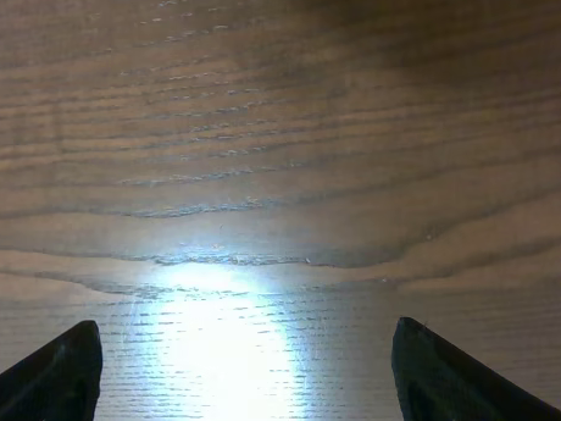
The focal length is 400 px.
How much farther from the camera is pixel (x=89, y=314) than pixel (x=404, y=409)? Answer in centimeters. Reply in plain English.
by 12.4 cm
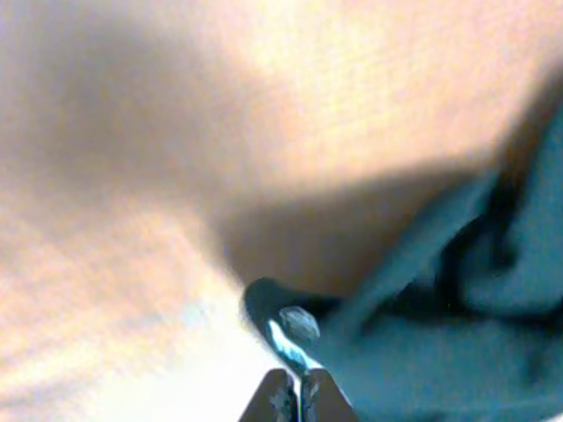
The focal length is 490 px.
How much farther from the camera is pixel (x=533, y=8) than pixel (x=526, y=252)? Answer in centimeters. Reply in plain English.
by 7.5 cm
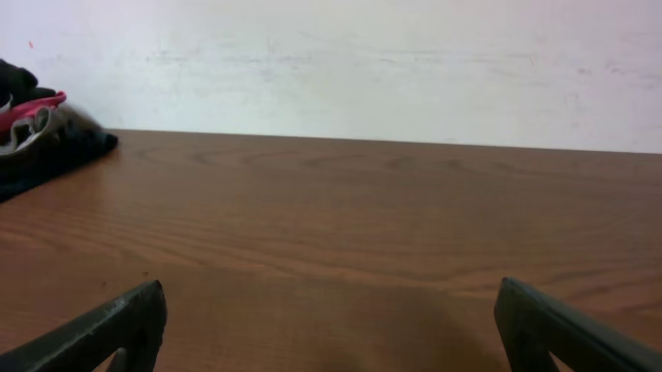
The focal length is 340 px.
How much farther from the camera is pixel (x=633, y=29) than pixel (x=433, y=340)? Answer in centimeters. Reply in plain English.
by 19.8 cm
